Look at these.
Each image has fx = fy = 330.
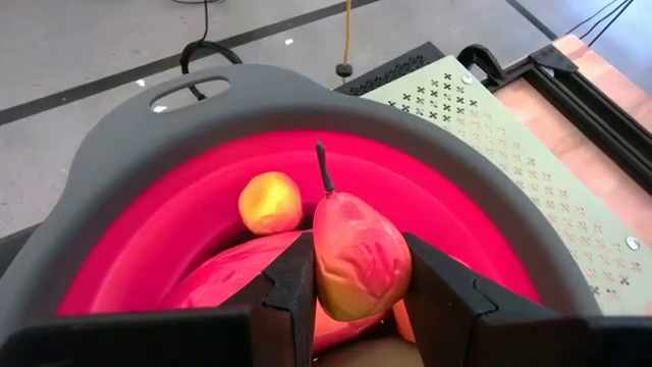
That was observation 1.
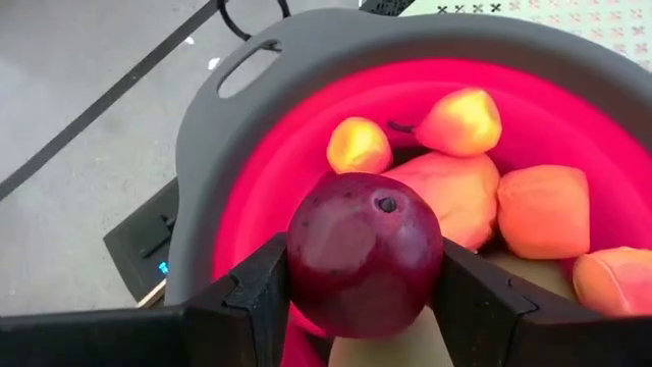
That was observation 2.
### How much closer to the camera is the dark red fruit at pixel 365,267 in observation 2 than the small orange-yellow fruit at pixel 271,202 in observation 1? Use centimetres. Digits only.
7

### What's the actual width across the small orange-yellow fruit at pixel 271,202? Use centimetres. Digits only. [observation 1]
3

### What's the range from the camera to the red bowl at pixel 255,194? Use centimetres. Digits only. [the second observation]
14

